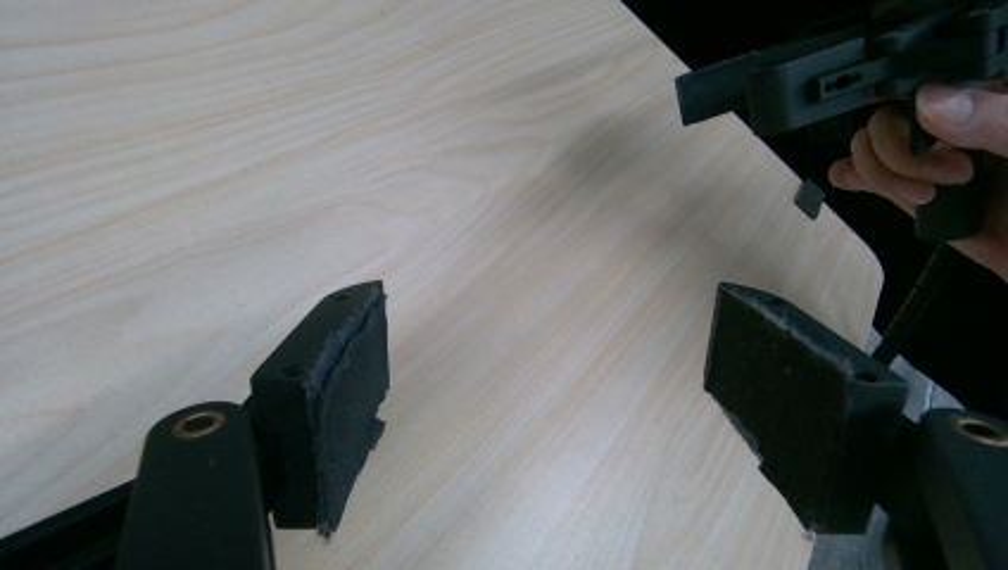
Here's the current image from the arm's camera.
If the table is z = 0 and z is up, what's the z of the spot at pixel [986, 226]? 10.2 centimetres
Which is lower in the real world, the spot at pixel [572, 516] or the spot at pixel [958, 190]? the spot at pixel [572, 516]
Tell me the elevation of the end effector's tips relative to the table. 9.2 centimetres
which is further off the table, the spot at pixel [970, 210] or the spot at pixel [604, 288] the spot at pixel [970, 210]
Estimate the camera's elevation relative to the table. 17.7 centimetres
